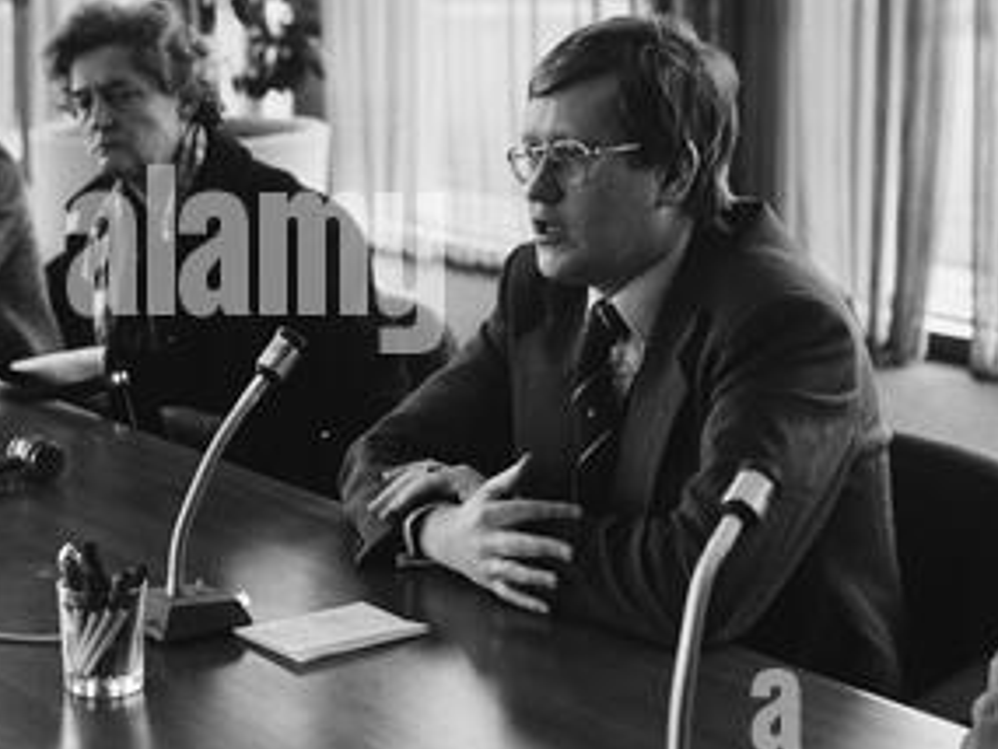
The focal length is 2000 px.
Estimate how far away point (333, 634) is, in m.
1.807
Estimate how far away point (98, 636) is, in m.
1.637
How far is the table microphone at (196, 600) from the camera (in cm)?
182.2
